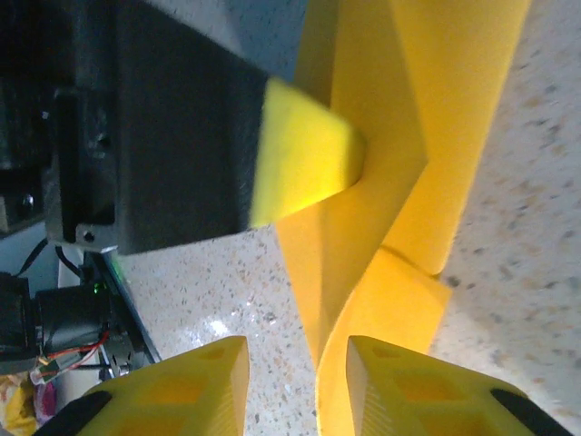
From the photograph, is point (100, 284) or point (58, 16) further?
point (100, 284)

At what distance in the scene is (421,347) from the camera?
0.388 ft

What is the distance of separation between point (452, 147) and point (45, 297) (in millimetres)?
378

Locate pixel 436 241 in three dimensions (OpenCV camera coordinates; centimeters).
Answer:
(4.6, 0.6, 11.4)

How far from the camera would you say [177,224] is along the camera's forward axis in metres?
0.08

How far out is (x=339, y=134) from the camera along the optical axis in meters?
0.09

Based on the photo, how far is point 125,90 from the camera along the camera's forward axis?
75 mm

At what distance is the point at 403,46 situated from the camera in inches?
4.65

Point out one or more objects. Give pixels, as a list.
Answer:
- folded paper (399,136)

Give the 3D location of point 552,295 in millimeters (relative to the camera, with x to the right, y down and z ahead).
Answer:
(68, 19, 91)

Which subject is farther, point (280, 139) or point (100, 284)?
point (100, 284)

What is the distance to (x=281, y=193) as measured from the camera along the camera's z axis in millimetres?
85

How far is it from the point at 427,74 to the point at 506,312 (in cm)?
7.6

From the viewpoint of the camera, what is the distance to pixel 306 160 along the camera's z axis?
0.09 m

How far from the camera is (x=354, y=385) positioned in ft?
0.27

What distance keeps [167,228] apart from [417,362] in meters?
0.06

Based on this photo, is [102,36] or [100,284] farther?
[100,284]

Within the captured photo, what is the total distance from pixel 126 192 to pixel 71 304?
1.086 feet
